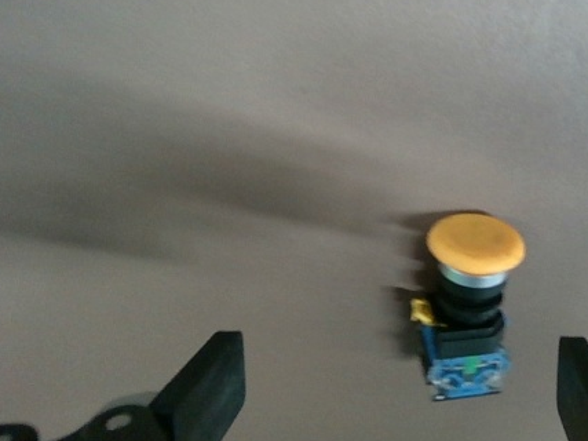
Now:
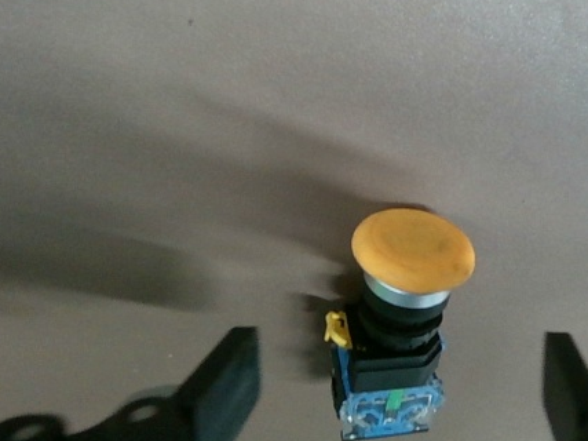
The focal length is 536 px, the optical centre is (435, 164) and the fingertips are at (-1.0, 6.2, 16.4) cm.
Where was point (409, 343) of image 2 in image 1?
[477, 317]
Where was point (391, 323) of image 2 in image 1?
[463, 301]
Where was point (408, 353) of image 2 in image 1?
[478, 326]
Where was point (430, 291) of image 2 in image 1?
[490, 274]
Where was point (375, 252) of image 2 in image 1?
[445, 247]
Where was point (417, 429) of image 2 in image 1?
[491, 391]
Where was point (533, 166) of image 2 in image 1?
[567, 172]
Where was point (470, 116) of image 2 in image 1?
[510, 137]
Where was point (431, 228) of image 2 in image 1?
[488, 226]
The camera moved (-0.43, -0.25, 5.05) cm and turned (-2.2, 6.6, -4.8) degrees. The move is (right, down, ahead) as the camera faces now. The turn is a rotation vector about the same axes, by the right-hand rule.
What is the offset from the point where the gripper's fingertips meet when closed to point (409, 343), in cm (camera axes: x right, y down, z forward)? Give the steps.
Same point in image 1: (477, 317)
Lens distortion: small
With the camera's turn undone = (477, 317) rotated by (2.2, -6.6, 4.8) degrees = (403, 295)
Shift in y = 295 - 343 = -48 px
Pixels from centre = 295 - 164 = 131 px
Depth = (focal length × move down - pixels from centre × move ahead) / shift = (536 × (-0.25) - 131 × 5.05) / (-48) = (-134 - 661.55) / (-48) = -795.55 / (-48) = 16.6 cm
Right of the camera = (x - centre x) × depth / focal length = (409 - 435) × 16.6 / 536 = -0.8 cm
Down from the camera = (y - centre y) × depth / focal length = (343 - 164) × 16.6 / 536 = 5.5 cm
From the fingertips = (right, down, depth) - fingertips = (-0.8, 5.5, 16.6) - (-1.0, 6.2, 16.4) = (0.2, -0.7, 0.2) cm
If I closed now, would that point be between the fingertips? yes
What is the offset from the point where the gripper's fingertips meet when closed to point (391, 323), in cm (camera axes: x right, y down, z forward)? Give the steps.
Same point in image 1: (463, 301)
Lens distortion: small
With the camera's turn undone = (463, 301) rotated by (2.2, -6.6, 4.8) degrees = (391, 279)
Shift in y = 279 - 323 = -44 px
Pixels from centre = 279 - 164 = 115 px
Depth = (focal length × move down - pixels from centre × move ahead) / shift = (536 × (-0.25) - 115 × 5.05) / (-44) = (-134 - 580.75) / (-44) = -714.75 / (-44) = 16.2 cm
Right of the camera = (x - centre x) × depth / focal length = (391 - 435) × 16.2 / 536 = -1.3 cm
Down from the camera = (y - centre y) × depth / focal length = (323 - 164) × 16.2 / 536 = 4.8 cm
From the fingertips = (right, down, depth) - fingertips = (-1.3, 4.8, 16.2) - (-1.0, 6.2, 16.4) = (-0.3, -1.4, -0.2) cm
If I closed now, would that point be between the fingertips? maybe
